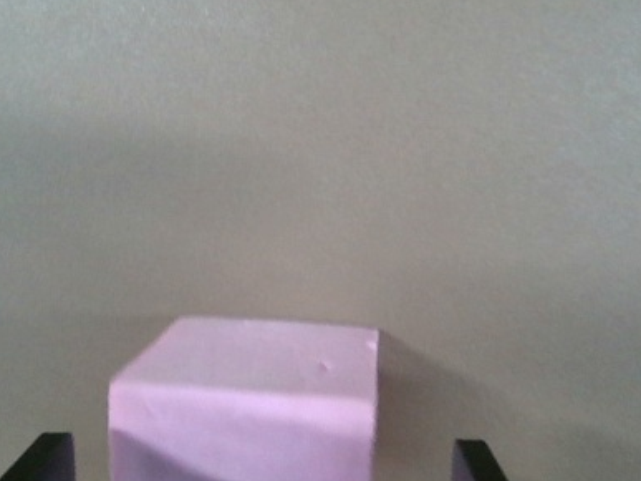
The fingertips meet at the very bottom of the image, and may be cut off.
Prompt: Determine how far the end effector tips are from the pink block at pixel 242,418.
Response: 2.8cm.

